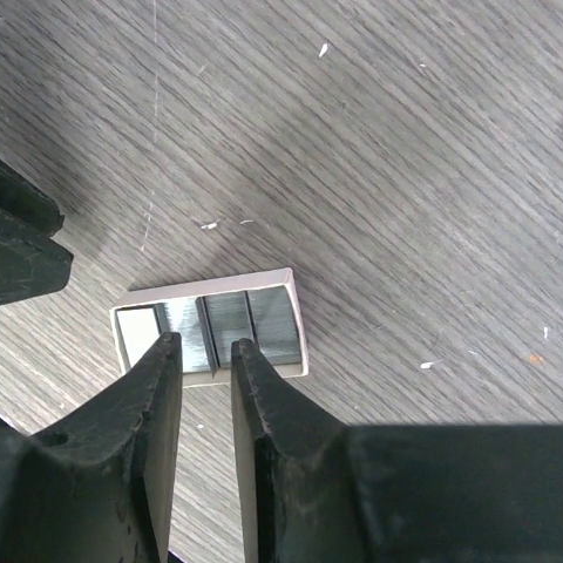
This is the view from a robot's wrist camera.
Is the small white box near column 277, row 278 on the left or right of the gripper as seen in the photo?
Right, that's it.
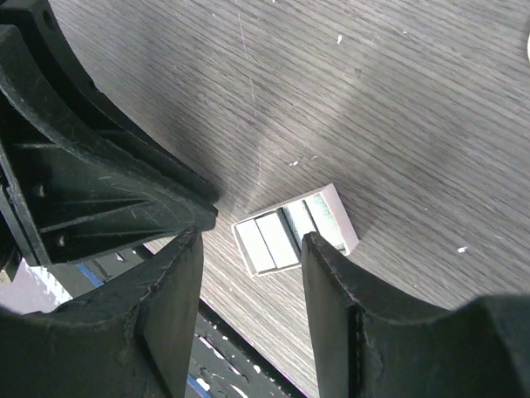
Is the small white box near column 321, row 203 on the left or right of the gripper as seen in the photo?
Right, that's it.
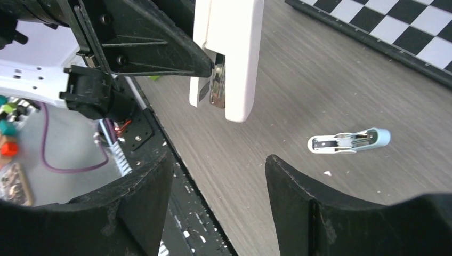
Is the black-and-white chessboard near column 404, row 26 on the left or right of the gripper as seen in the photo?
Right, that's it.
